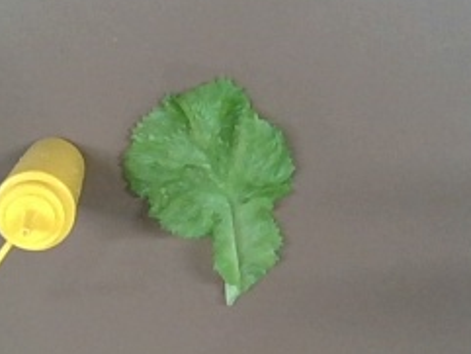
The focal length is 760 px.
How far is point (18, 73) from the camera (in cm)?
55.7
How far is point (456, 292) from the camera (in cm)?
60.0
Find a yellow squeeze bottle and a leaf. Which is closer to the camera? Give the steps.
Yellow squeeze bottle: at (38, 198), depth ≈ 43.0 cm
Leaf: at (208, 161), depth ≈ 54.6 cm
Depths: 43.0 < 54.6
Answer: yellow squeeze bottle
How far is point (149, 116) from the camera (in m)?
0.548
